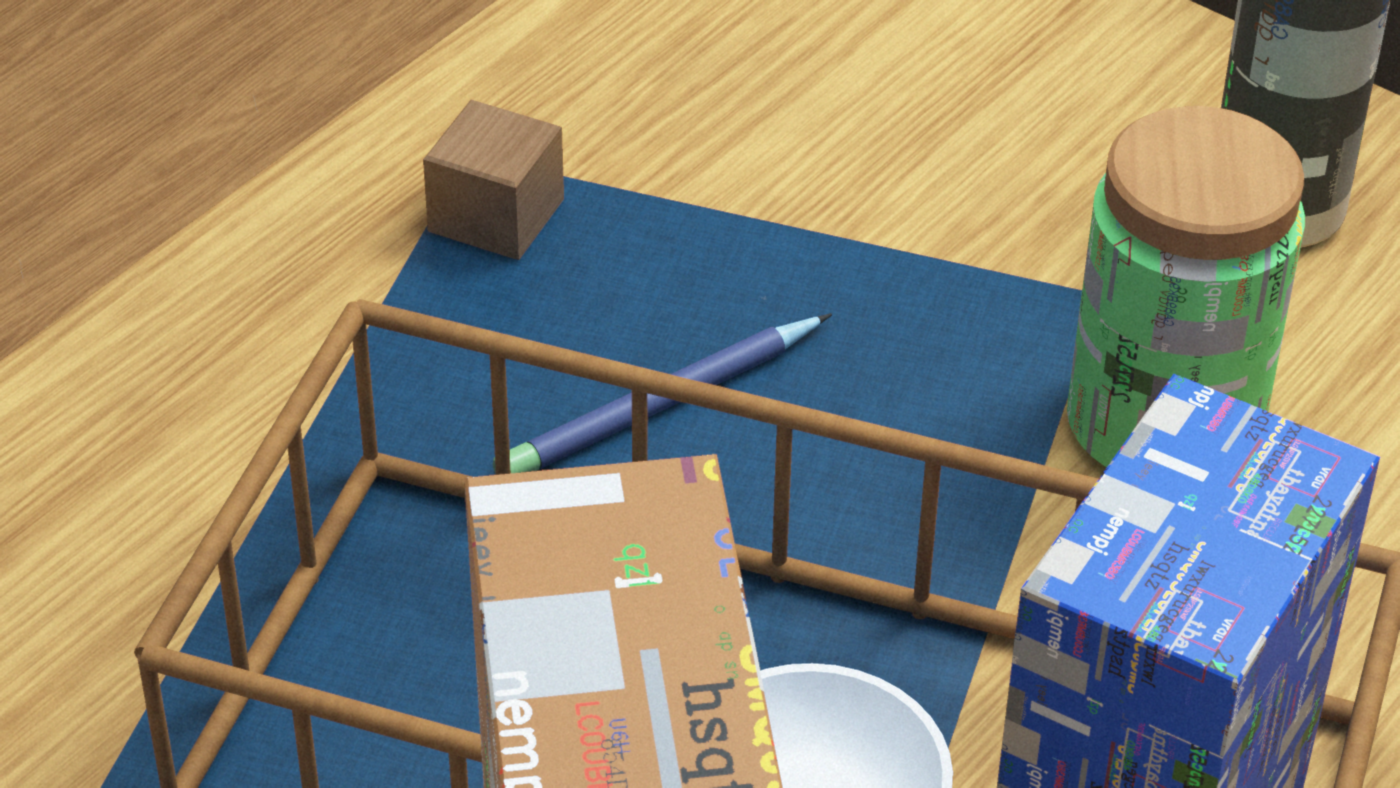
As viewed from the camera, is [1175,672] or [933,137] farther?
[933,137]

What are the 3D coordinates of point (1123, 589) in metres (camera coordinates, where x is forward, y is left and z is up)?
(0.842, -0.114, -0.053)

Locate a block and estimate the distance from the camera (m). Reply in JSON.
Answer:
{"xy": [494, 179], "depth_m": 1.149}

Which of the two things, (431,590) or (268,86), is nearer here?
(431,590)

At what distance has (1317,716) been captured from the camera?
955 millimetres

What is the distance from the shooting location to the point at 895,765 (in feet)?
3.253

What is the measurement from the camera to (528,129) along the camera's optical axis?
116.8cm

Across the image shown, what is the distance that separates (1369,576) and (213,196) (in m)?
1.353

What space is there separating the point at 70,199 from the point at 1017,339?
126.4 cm

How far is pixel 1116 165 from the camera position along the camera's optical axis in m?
1.028

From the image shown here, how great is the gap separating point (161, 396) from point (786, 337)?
0.740 feet

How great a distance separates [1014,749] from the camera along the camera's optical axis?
2.912ft

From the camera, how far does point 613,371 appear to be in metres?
1.016

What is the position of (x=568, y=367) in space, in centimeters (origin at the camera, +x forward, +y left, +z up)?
(101.9, 4.3, 0.9)

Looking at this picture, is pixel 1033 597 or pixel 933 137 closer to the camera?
pixel 1033 597

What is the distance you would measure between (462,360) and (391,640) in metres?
0.135

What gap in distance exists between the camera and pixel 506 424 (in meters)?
1.053

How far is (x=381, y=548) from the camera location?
3.507ft
